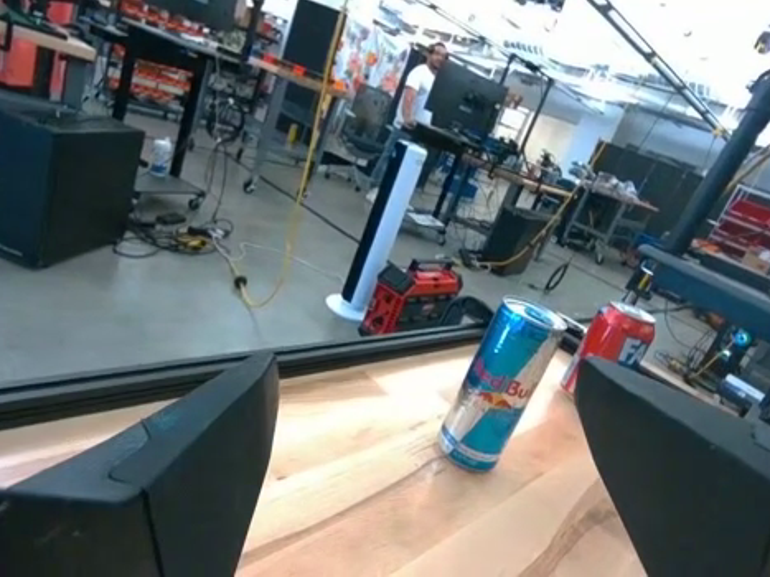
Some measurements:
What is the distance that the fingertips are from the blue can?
29.8 cm

